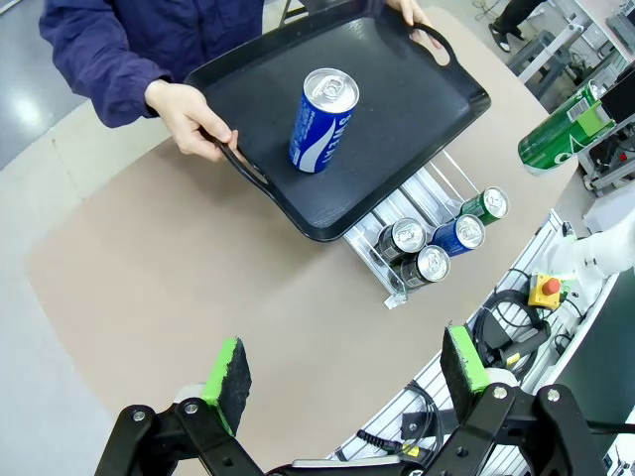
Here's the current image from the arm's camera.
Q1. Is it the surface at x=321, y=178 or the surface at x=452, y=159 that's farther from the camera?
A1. Of the surface at x=321, y=178 and the surface at x=452, y=159, the one farther from the camera is the surface at x=452, y=159.

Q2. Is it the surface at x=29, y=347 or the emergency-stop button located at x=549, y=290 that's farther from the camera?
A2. Of the surface at x=29, y=347 and the emergency-stop button located at x=549, y=290, the one farther from the camera is the surface at x=29, y=347.

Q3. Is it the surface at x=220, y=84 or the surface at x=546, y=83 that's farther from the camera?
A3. Of the surface at x=220, y=84 and the surface at x=546, y=83, the one farther from the camera is the surface at x=546, y=83.

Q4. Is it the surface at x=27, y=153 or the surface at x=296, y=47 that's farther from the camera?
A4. Of the surface at x=27, y=153 and the surface at x=296, y=47, the one farther from the camera is the surface at x=27, y=153.

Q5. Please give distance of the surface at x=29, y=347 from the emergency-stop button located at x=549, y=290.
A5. Between the surface at x=29, y=347 and the emergency-stop button located at x=549, y=290, the distance is 74.7 inches.

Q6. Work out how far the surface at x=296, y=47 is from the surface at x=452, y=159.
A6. The straight-line distance between the surface at x=296, y=47 and the surface at x=452, y=159 is 14.9 inches.

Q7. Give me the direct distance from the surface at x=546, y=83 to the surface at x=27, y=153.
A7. The distance of the surface at x=546, y=83 from the surface at x=27, y=153 is about 122.7 inches.

